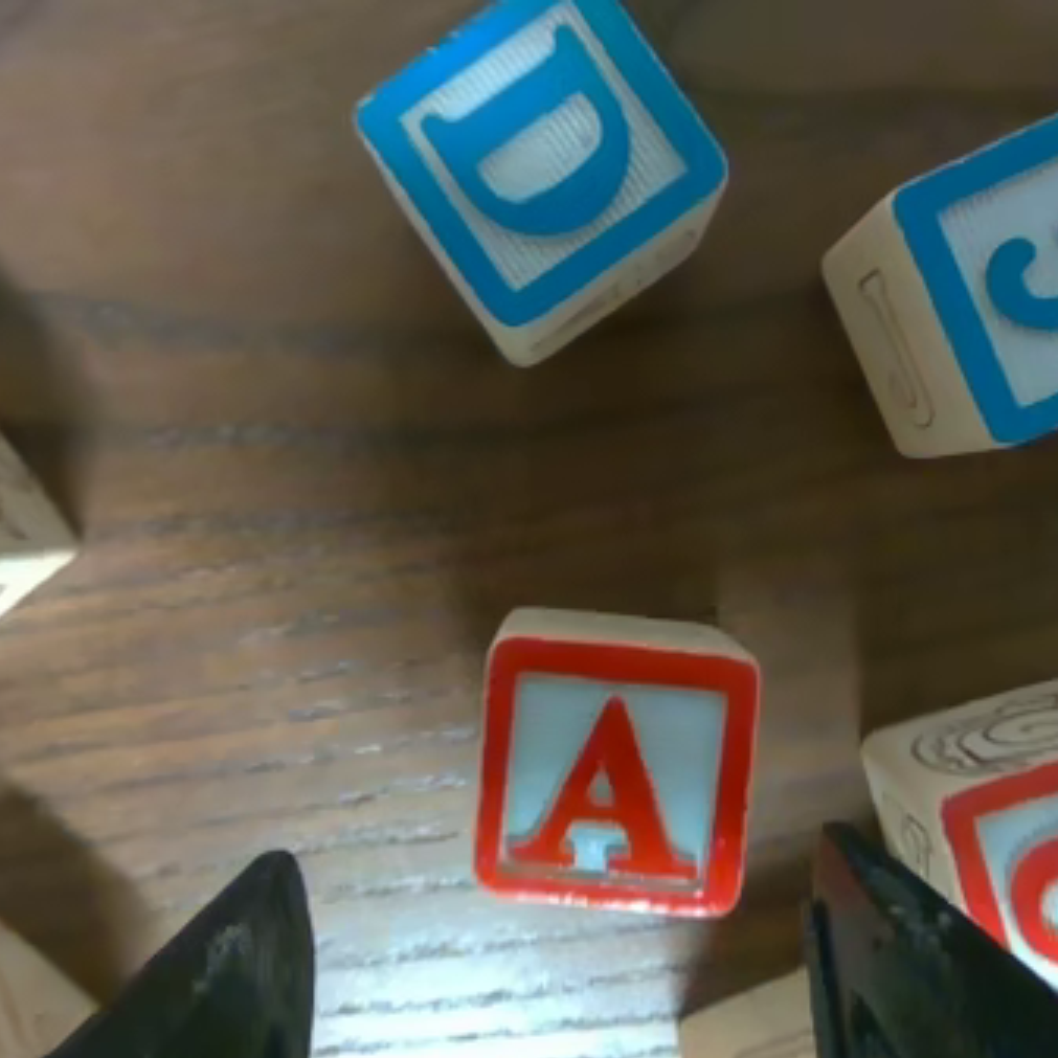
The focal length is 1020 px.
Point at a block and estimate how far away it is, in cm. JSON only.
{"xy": [541, 145], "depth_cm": 10.8}
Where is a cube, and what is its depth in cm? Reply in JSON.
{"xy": [1031, 284], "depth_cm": 10.6}
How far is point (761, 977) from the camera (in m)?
0.14
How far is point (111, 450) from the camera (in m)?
0.14
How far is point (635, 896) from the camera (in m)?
0.11
